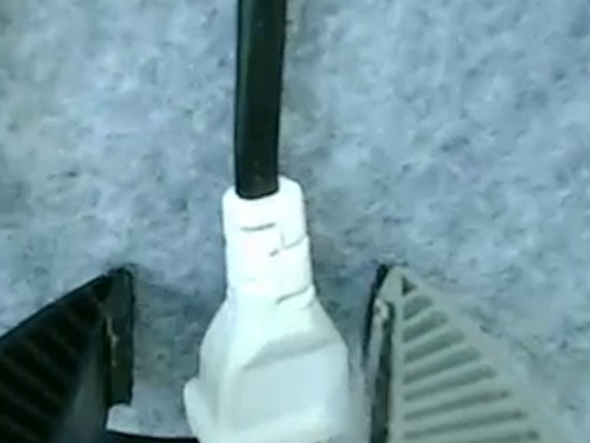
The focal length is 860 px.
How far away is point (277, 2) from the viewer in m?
0.09

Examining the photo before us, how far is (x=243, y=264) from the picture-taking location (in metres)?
0.11

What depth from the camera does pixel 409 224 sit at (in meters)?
0.12

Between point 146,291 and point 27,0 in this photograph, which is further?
point 146,291

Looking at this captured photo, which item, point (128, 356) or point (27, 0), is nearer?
point (27, 0)

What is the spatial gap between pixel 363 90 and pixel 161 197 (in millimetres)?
29

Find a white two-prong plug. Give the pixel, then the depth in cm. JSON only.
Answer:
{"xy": [270, 379], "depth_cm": 11.5}

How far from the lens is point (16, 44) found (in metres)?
0.09

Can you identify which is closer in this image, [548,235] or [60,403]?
[60,403]

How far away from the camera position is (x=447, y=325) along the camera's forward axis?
11.1 cm

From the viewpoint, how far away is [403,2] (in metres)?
0.10

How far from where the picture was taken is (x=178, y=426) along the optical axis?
0.14 m

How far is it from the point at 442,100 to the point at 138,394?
0.205 ft

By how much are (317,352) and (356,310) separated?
13mm

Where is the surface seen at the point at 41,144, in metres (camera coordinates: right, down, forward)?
(-0.031, -0.009, 0.102)

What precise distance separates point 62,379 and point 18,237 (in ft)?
0.07

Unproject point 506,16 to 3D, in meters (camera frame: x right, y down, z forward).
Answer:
(0.024, -0.024, 0.103)

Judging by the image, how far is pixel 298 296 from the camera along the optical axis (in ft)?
0.36
